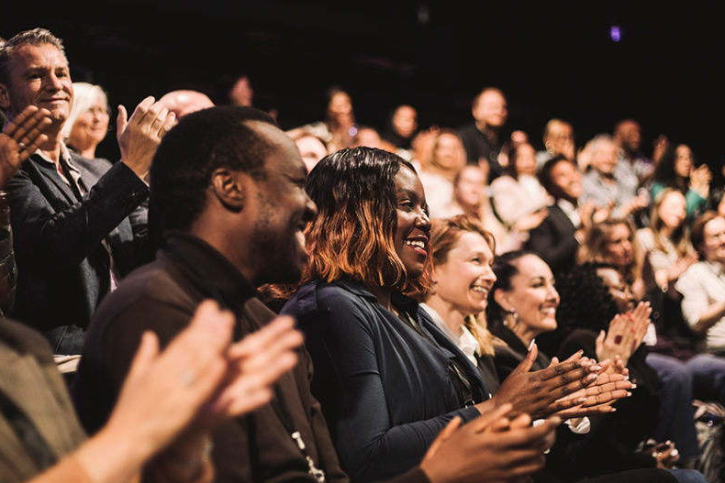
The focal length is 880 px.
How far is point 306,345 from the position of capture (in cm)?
189

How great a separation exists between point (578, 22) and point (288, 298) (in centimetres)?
601

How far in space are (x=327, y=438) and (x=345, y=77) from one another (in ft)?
22.1

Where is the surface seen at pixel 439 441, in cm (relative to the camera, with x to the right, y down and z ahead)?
(12, 32, 140)

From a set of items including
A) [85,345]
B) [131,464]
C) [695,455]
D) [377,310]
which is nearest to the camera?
[131,464]

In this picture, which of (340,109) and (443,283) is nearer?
(443,283)

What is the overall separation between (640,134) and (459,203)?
162 inches

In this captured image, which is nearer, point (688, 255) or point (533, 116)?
point (688, 255)

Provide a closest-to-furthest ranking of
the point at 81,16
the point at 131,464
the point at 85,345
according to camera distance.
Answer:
the point at 131,464, the point at 85,345, the point at 81,16

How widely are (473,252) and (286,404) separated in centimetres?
162

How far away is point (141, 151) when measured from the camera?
2.30m

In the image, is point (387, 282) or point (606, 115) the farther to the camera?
point (606, 115)

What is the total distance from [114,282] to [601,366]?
4.51 feet

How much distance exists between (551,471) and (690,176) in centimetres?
453

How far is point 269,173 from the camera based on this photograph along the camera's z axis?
1.47 meters

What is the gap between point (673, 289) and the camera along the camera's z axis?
4.96 metres

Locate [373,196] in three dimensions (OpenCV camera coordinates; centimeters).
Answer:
(3, -11, 214)

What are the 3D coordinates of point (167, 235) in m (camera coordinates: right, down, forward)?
(-0.32, -0.01, 1.47)

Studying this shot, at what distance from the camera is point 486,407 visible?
2.02 metres

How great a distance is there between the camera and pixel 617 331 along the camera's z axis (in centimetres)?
327

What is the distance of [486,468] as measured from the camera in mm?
1331

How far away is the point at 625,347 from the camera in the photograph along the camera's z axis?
3.27 meters

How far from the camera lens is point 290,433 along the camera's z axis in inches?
58.0
